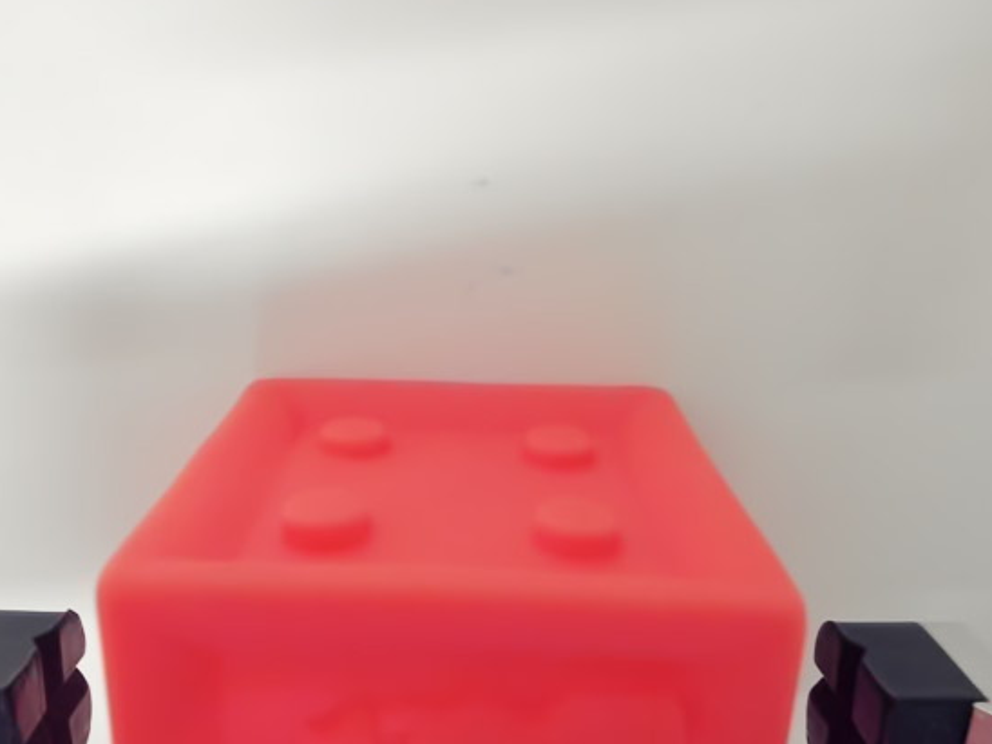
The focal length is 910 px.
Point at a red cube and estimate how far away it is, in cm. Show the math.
Location: (451, 614)
Opposite edges: (98, 604), (802, 604)
Size in the image = 802 - 98 = 704 px
Actual size ≈ 5.4 cm
Depth = focal length * actual size / size in the image = 910 * 5.4 / 704 = 7.0 cm
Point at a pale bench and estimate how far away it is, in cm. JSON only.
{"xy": [455, 181], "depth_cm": 11.2}
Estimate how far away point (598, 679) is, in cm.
7.4
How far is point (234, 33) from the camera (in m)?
0.107
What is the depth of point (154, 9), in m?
0.106
